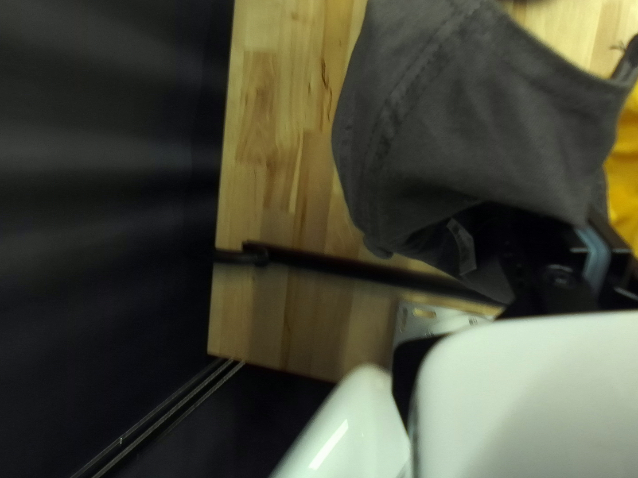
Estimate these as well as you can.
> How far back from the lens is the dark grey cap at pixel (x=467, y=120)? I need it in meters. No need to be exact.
0.11
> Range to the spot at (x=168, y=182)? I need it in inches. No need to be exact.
27
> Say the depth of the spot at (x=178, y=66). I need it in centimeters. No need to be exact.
64
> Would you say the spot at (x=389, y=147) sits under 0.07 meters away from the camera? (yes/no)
No.
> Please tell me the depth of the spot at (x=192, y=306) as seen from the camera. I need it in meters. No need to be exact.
0.86
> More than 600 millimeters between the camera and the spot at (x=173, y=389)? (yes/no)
Yes.
